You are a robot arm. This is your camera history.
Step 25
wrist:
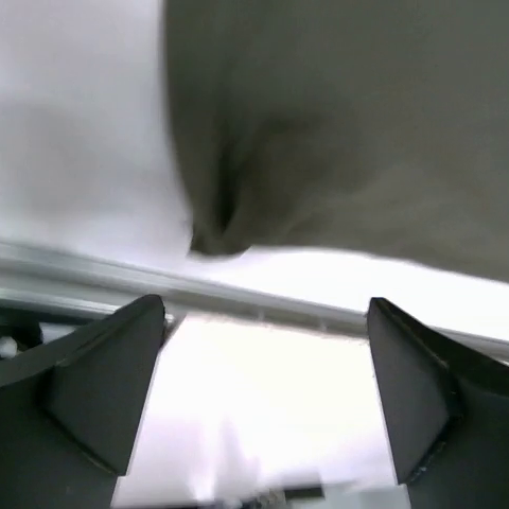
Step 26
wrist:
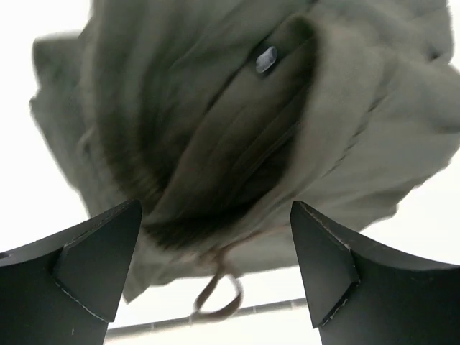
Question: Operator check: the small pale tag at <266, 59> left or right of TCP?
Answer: right

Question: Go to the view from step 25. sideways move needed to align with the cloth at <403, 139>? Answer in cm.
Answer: right: 5.7 cm

